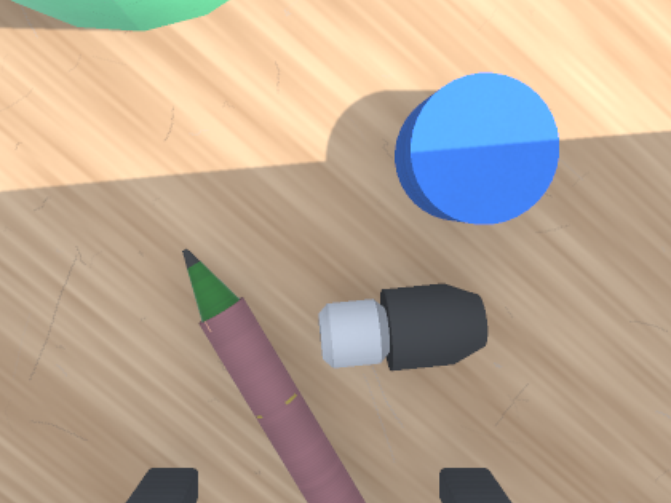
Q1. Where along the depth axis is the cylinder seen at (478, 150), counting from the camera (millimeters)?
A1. 133 mm

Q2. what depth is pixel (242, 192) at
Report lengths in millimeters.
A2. 151 mm

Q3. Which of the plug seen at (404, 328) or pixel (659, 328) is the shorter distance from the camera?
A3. The plug seen at (404, 328)

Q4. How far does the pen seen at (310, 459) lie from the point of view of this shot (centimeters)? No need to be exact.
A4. 15 cm

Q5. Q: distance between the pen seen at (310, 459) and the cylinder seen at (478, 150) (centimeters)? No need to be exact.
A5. 7 cm

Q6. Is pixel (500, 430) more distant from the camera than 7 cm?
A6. Yes

